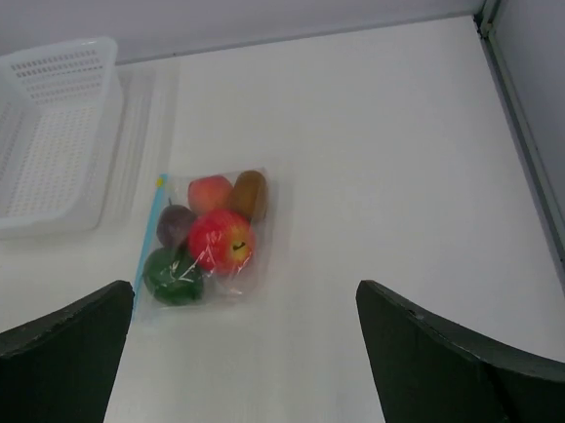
Q: Were the green fruit at (171, 275) exchanged with an item placed at the very middle of the picture, in which direction, left or right, would the item be carried?
A: left
Q: Which side of the image, right or left, is farther from the teal strip?
A: right
Q: With pixel rows counted downward from the top edge, which has the smaller row number, the green fruit at (171, 275) or the teal strip?
A: the teal strip
Q: The teal strip would linger in the frame longest under a pan in which direction, left or right?
A: left
